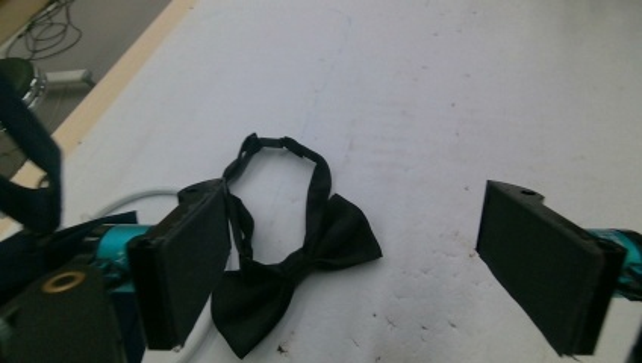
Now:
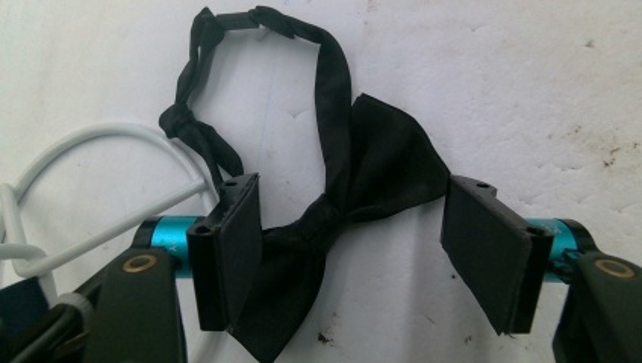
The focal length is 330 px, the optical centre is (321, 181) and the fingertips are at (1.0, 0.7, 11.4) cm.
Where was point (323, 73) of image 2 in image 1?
[315, 179]
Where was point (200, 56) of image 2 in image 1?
[243, 157]
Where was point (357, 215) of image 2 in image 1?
[319, 262]
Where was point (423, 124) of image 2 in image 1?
[368, 217]
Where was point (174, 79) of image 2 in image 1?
[223, 168]
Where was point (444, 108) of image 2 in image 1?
[384, 210]
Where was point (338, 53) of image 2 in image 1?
[326, 169]
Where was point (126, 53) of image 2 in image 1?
[195, 147]
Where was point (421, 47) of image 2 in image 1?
[375, 175]
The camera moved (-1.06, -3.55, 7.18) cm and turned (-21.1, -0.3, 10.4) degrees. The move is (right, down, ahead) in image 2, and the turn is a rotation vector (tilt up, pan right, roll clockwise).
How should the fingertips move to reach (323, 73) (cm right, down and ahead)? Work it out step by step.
Same point in image 1: (315, 179)
Lens distortion: small, but the parallax is too slight for a reliable depth
Depth by eye ≈ 12.7 cm
Right of the camera = (x − centre x) × depth / focal length = (323 − 321) × 12.7 / 330 = 0.1 cm
Down from the camera = (y − centre y) × depth / focal length = (73 − 181) × 12.7 / 330 = -4.2 cm
From the fingertips = (right, down, depth) − fingertips = (0.1, -4.2, 12.7) − (1.0, 0.7, 11.4) = (-0.9, -4.9, 1.3) cm
Would closing now pinch that exact spot? no
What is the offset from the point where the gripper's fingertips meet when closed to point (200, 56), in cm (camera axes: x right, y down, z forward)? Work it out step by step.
Same point in image 1: (243, 157)
Lens distortion: small
Corrected for the turn = (243, 157) rotated by (21.1, 0.3, -10.4) degrees = (223, 43)
Disparity in x = 223 − 200 = 23 px
Pixels from centre = 223 − 321 = -98 px
Depth = (focal length × move right − pixels from centre × move ahead) / disparity = (330 × (-1.06) − (-98) × 7.18) / 23 = (-349.8 − (-703.64)) / 23 = 353.84 / 23 = 15.4 cm
Right of the camera = (x − centre x) × depth / focal length = (200 − 321) × 15.4 / 330 = -5.6 cm
Down from the camera = (y − centre y) × depth / focal length = (56 − 181) × 15.4 / 330 = -5.8 cm
From the fingertips = (right, down, depth) − fingertips = (-5.6, -5.8, 15.4) − (1.0, 0.7, 11.4) = (-6.6, -6.5, 4.0) cm
Would closing now pinch that exact spot? no
